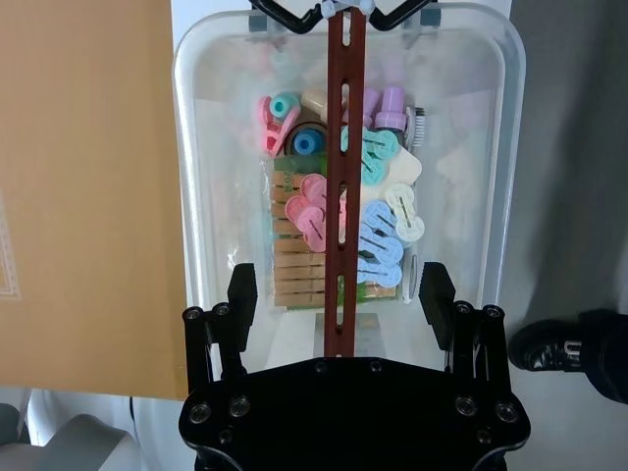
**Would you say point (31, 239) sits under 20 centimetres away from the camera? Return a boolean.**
false

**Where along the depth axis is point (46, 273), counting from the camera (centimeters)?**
approximately 47 centimetres

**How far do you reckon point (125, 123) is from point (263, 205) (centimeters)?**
approximately 19 centimetres

